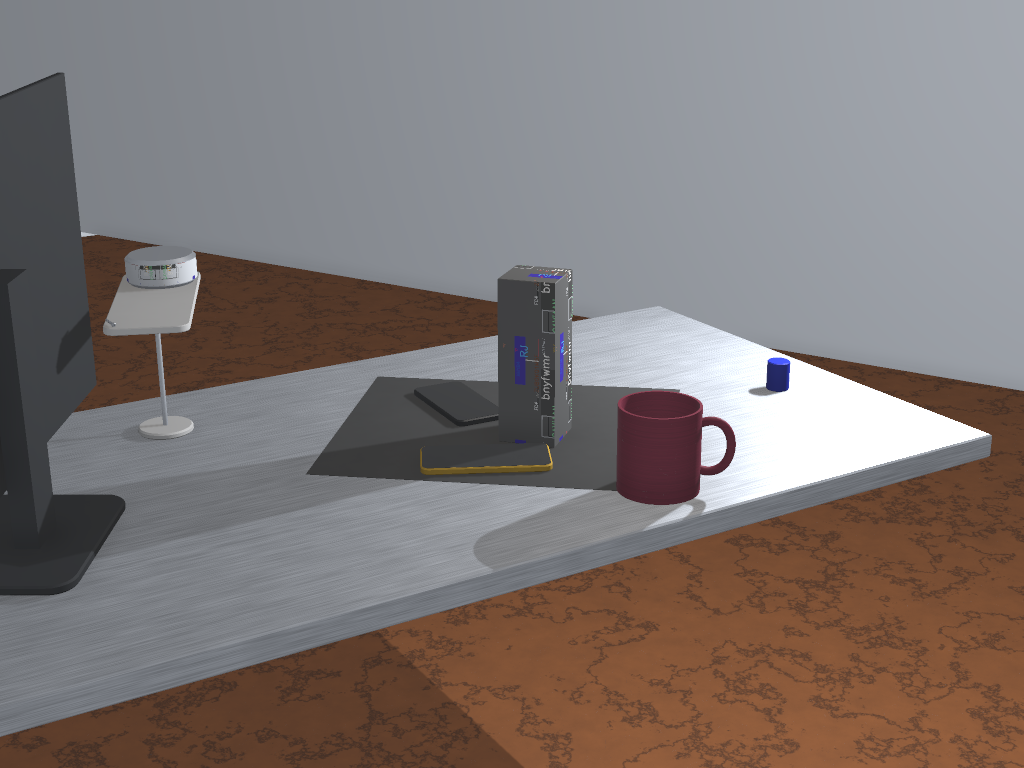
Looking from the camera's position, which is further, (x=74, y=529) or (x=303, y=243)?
(x=303, y=243)

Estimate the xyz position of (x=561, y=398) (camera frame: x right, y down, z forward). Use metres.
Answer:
(0.058, 0.017, 1.723)

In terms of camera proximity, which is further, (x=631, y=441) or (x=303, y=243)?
(x=303, y=243)

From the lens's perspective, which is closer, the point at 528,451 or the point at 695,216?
the point at 528,451

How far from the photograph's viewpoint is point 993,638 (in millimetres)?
2807

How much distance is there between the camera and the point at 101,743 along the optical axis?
2.483m

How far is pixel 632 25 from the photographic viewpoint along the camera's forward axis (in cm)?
450.3

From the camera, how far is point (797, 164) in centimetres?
433.9

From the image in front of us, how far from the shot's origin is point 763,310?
14.869 feet

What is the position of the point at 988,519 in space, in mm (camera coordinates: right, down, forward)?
(1085, 309, 3329)

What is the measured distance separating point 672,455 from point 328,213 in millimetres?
3987

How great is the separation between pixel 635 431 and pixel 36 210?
2.181ft

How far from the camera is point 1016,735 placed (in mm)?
2489

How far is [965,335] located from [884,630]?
161.1cm

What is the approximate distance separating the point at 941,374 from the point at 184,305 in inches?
120.57

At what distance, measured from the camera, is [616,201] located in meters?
4.706

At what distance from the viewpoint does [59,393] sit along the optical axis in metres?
1.588
